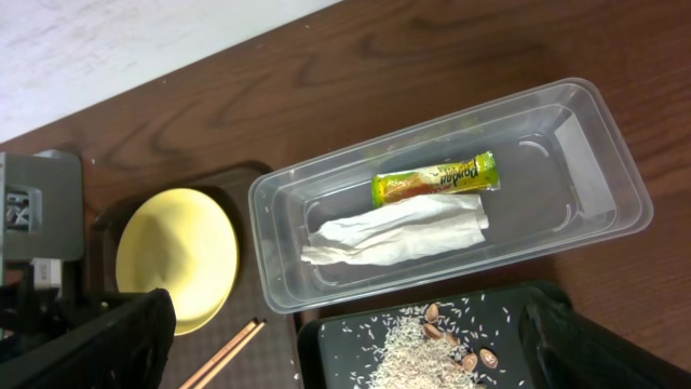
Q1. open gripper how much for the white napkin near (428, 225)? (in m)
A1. Best guess: 0.062 metres.

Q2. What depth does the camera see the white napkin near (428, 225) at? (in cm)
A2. I'd estimate 35.8 centimetres.

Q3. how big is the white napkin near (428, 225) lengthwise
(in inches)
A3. Roughly 7.7 inches at its longest.

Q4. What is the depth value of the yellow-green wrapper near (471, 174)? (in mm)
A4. The camera is 363 millimetres from the yellow-green wrapper near (471, 174).

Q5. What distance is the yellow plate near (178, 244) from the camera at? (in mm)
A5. Around 473 millimetres.

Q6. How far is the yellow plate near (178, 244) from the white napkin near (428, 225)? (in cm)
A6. They're about 33.2 centimetres apart.

